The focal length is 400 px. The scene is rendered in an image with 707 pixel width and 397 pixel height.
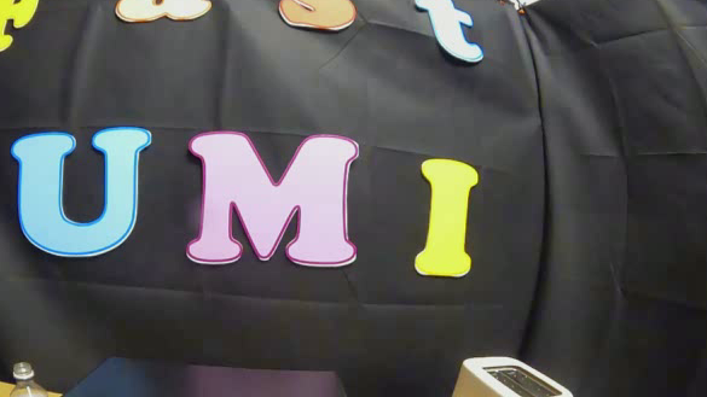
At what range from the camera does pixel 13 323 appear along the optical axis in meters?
0.567

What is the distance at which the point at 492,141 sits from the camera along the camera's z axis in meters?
1.042

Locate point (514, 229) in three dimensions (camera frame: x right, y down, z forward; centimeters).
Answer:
(44.5, 7.5, 102.1)

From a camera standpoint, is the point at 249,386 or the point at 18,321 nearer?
the point at 249,386

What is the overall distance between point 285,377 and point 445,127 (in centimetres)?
79.7

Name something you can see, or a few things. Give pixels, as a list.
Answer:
- small clear bottle (28, 395)

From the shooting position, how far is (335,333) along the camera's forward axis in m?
0.812

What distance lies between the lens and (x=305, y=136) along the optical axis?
869 mm

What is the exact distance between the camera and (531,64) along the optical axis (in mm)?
1170

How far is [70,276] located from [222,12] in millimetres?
811

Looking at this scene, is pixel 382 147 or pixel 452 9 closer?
pixel 382 147

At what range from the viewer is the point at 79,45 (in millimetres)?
724

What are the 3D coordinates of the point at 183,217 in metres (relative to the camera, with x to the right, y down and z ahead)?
(-0.347, 0.040, 0.761)

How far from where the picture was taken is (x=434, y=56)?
41.20 inches

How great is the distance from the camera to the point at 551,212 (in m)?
1.056

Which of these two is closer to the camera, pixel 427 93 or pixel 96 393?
pixel 96 393

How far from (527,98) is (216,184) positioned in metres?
0.975

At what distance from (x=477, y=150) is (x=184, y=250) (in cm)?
78.1
